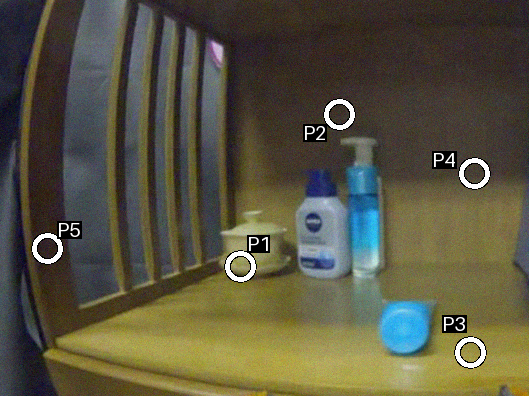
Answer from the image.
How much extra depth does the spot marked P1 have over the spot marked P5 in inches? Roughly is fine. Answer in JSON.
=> {"result_in": 8}
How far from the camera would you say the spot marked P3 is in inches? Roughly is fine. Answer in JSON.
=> {"result_in": 9}
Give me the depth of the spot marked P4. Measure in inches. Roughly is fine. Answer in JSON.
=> {"result_in": 20}
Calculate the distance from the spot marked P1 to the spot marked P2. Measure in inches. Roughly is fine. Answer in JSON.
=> {"result_in": 11}
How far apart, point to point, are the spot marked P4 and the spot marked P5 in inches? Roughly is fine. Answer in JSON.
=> {"result_in": 20}
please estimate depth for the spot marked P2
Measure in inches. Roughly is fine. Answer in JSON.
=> {"result_in": 23}
